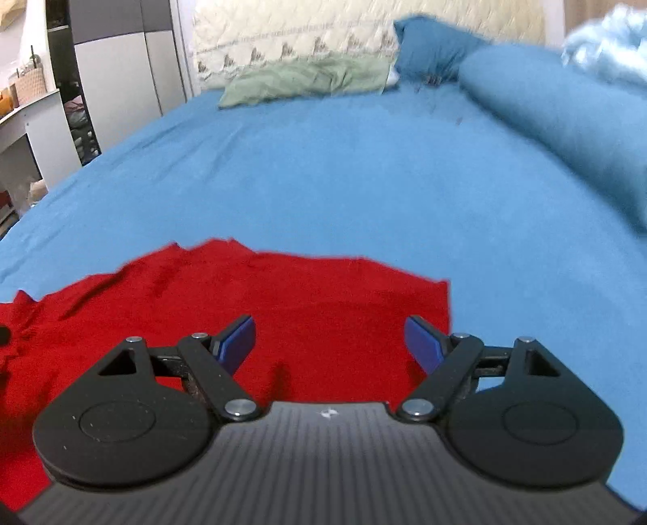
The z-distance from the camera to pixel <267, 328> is 20.2cm.
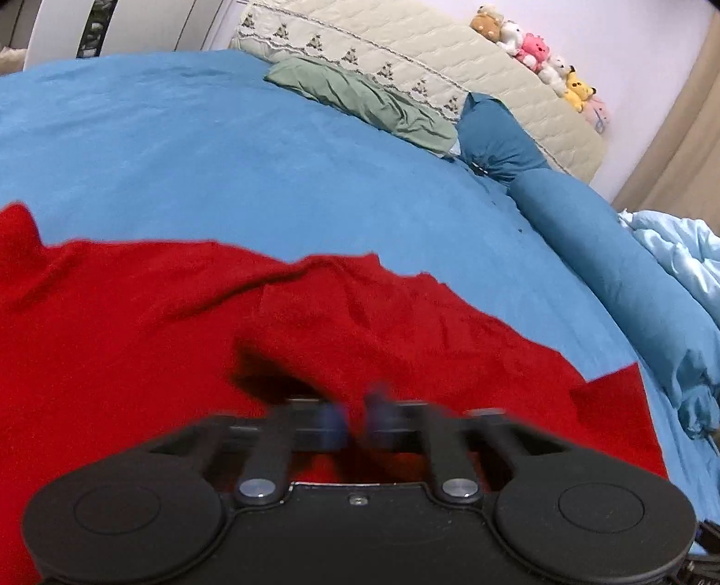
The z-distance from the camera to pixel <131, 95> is 34.8cm.
